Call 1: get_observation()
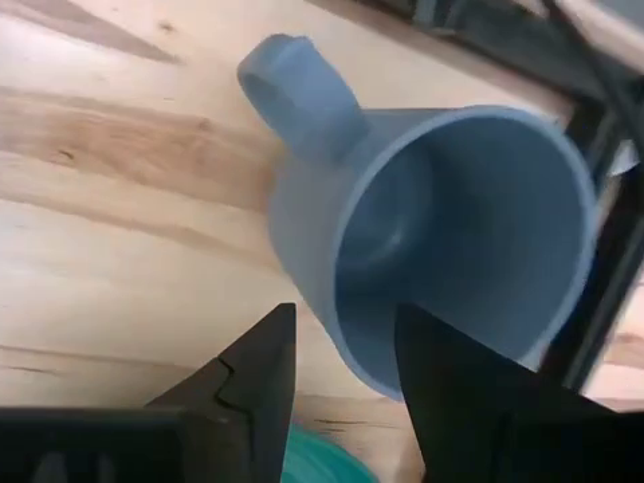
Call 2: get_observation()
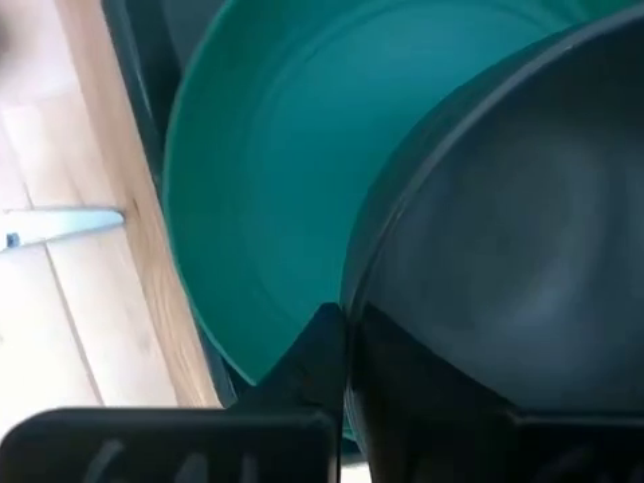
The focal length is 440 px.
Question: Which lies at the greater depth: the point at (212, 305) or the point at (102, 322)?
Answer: the point at (102, 322)

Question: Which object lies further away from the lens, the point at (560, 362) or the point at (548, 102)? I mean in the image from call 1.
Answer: the point at (560, 362)

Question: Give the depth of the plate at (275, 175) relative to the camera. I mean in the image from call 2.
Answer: approx. 21.6 centimetres

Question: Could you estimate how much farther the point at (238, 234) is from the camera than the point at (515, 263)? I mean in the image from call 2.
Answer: approx. 6.0 centimetres

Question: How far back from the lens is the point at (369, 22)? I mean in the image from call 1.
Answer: approx. 18.4 centimetres

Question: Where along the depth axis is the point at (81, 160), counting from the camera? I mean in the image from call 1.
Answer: approx. 16.2 centimetres

